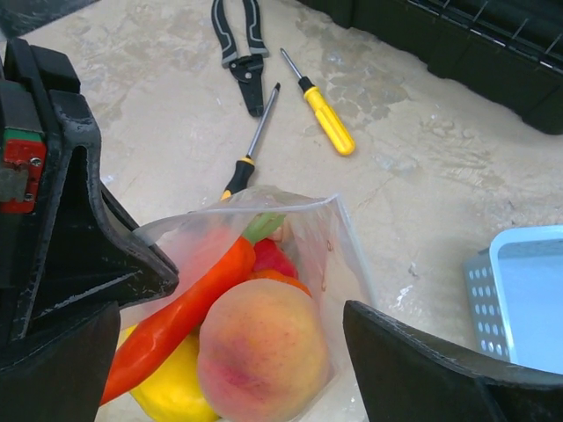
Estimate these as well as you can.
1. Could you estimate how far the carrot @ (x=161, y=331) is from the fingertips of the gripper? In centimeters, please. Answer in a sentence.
It measures 8.8 cm.
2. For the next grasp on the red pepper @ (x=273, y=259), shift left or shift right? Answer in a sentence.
The answer is right.
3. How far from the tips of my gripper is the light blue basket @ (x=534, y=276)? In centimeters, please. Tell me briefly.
Estimated at 33.8 cm.
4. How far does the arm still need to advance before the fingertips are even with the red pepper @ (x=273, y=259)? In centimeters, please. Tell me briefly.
Roughly 11.3 cm ahead of the tips.
